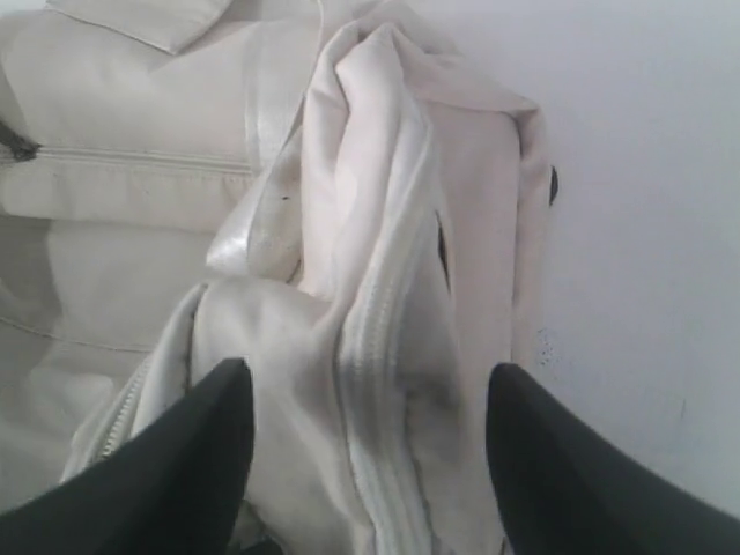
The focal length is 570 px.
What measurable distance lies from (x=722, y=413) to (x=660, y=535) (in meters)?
0.218

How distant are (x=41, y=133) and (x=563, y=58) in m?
0.280

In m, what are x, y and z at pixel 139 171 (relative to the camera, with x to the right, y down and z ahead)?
(-0.120, -0.044, 0.301)

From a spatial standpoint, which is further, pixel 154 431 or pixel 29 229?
pixel 29 229

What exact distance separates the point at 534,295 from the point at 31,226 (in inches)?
11.02

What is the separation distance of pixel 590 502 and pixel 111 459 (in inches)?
2.50

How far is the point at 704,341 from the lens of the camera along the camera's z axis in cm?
24.8

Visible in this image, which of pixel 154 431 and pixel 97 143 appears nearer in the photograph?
pixel 154 431

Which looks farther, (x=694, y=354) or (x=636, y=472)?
(x=694, y=354)

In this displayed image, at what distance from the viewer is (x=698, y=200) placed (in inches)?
10.02

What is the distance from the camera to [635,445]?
25.2cm

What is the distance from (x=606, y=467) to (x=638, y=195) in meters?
0.211

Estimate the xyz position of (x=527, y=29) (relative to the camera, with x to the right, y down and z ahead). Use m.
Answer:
(0.079, -0.112, 0.285)

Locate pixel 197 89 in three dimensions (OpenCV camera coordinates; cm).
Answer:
(-8.5, -8.2, 28.4)

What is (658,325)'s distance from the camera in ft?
0.834

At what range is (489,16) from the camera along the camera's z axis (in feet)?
0.954

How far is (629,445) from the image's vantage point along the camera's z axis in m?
0.252

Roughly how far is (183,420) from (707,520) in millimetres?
72

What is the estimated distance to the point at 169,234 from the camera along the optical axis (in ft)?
0.995

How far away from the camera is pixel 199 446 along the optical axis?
0.086 m

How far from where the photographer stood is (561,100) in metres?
0.277
